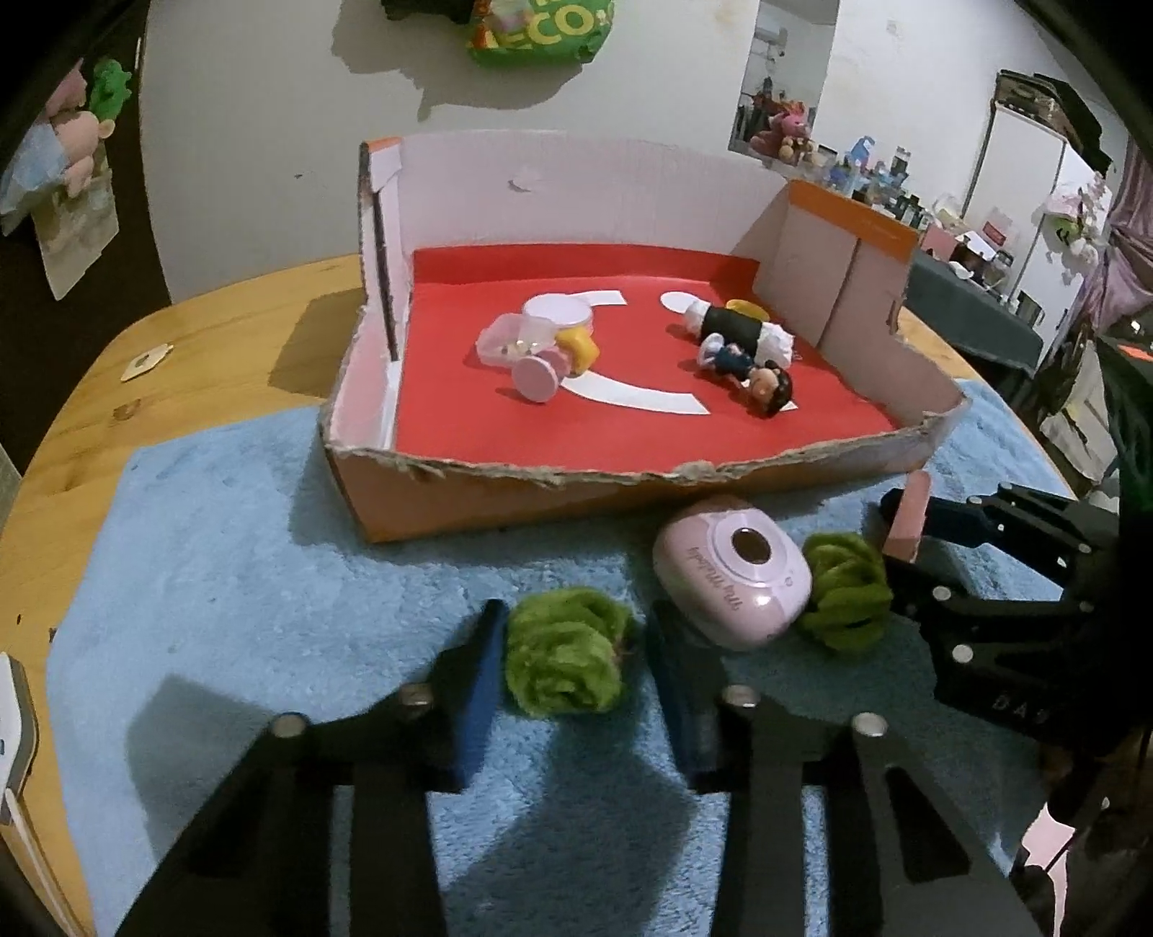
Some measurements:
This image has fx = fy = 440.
Tell me the move, in the camera's own directions (left/right, up/down, forward/back), that brings the cardboard box at pixel (826, 261) to where the green plush at pixel (566, 636) is. Measure in cm. Answer: 17.5 centimetres to the left, 19.7 centimetres down and 13.3 centimetres back
Is the green plush too wide for fingers limited to a 7 centimetres opening? Answer: no
